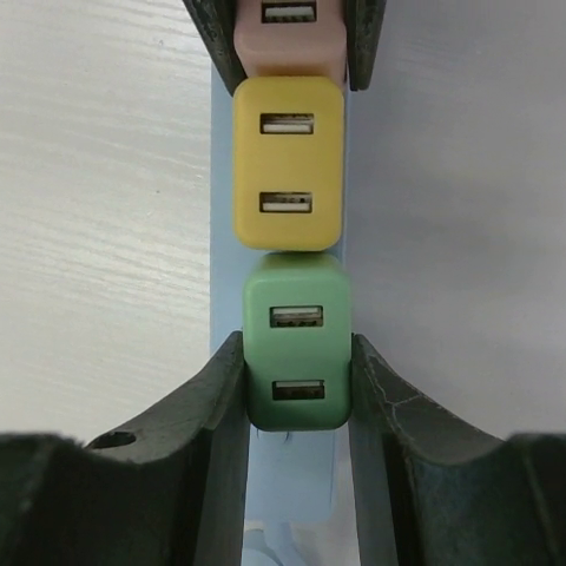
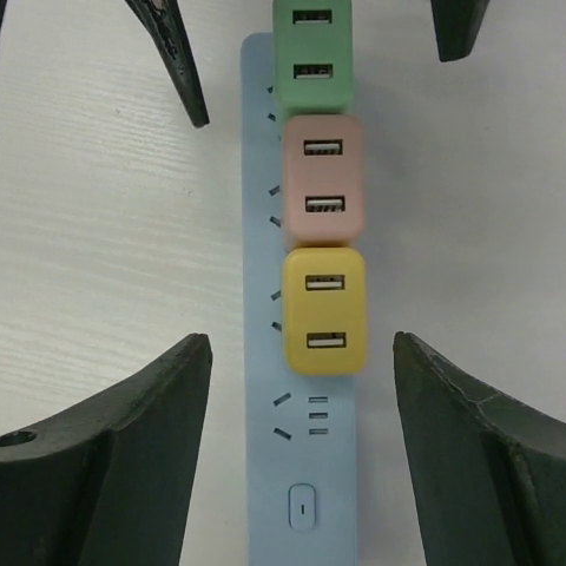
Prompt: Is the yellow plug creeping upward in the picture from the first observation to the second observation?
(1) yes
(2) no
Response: 2

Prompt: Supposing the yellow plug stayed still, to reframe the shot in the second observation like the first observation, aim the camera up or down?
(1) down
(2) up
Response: 1

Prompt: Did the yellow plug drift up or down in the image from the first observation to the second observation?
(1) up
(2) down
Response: 2

